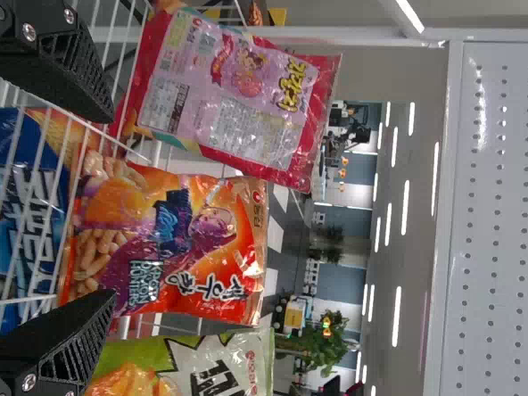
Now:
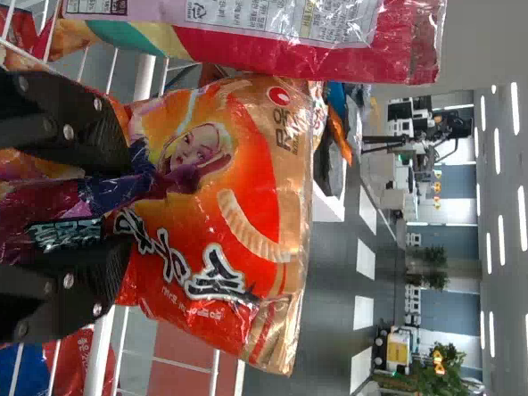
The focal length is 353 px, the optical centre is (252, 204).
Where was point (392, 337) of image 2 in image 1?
[291, 305]
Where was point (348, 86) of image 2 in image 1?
hidden
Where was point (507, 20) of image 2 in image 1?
[404, 56]
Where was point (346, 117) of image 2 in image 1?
hidden
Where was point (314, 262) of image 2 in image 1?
hidden
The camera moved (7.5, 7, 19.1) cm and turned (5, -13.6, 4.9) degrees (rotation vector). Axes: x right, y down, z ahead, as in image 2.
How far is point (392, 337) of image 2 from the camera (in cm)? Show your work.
Match in image 1: (291, 305)
Lens distortion: small
Without the rotation = (291, 305) rotated by (-5, 13.6, -4.9) degrees = (393, 339)
Shift in y = 339 − 337 = 2 px, too small to triangulate
Depth ≈ 600.1 cm
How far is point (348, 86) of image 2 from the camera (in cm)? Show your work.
Match in image 1: hidden, so can't triangulate
Depth ≈ 140.2 cm
